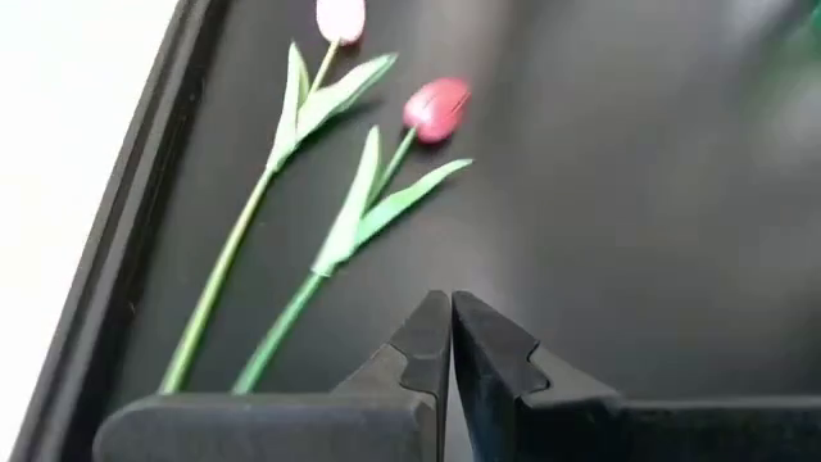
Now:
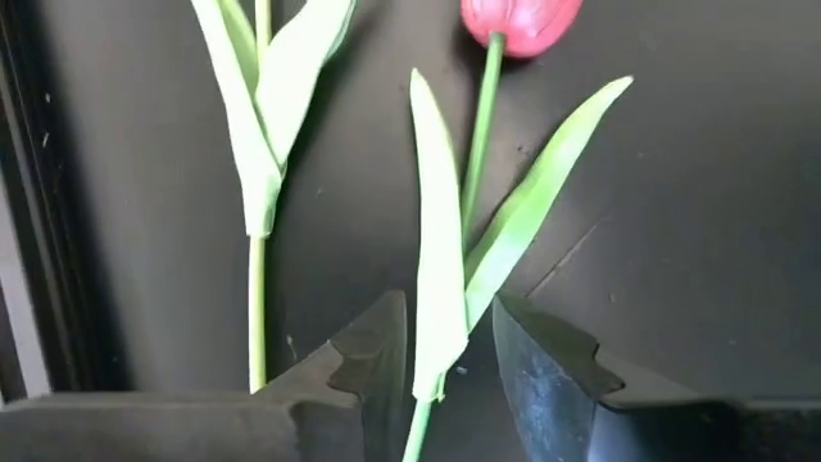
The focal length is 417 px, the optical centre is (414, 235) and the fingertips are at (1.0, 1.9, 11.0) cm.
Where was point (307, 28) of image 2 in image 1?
[335, 90]
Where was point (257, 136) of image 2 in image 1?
[291, 125]
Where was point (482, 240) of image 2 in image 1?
[376, 203]
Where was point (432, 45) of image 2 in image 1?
[392, 124]
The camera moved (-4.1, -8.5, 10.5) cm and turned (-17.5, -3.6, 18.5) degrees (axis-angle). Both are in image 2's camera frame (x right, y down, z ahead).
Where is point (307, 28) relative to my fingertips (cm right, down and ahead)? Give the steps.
Match in image 1: (335, 90)
Lens distortion: small
With the camera's turn undone = (335, 90) rotated by (17.5, 3.6, -18.5) degrees = (281, -33)
Shift in y = -33 - 28 = -61 px
Pixels from centre = -33 - 235 = -268 px
Depth = (focal length * move down - pixels from centre * move ahead) / shift = (417 * (-8.5) - (-268) * 10.5) / (-61) = (-3544.5 - (-2814)) / (-61) = -730.5 / (-61) = 12.0 cm
Right of the camera = (x - centre x) * depth / focal length = (307 - 414) * 12.0 / 417 = -3.1 cm
Down from the camera = (y - centre y) * depth / focal length = (28 - 235) * 12.0 / 417 = -6.0 cm
Offset = (right, down, depth) - fingertips = (-3.1, -6.0, 12.0) - (1.0, 1.9, 11.0) = (-4.1, -7.9, 1.0) cm
Would closing now pinch that exact spot? no
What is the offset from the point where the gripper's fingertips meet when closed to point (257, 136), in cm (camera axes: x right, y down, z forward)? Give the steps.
Match in image 1: (291, 125)
Lens distortion: small
With the camera's turn undone = (291, 125) rotated by (17.5, 3.6, -18.5) degrees = (253, 27)
Shift in y = 27 - 136 = -109 px
Pixels from centre = 27 - 235 = -208 px
Depth = (focal length * move down - pixels from centre * move ahead) / shift = (417 * (-8.5) - (-208) * 10.5) / (-109) = (-3544.5 - (-2184)) / (-109) = -1360.5 / (-109) = 12.5 cm
Right of the camera = (x - centre x) * depth / focal length = (257 - 414) * 12.5 / 417 = -4.7 cm
Down from the camera = (y - centre y) * depth / focal length = (136 - 235) * 12.5 / 417 = -3.0 cm
Offset = (right, down, depth) - fingertips = (-4.7, -3.0, 12.5) - (1.0, 1.9, 11.0) = (-5.7, -4.9, 1.5) cm
Would closing now pinch that exact spot? no
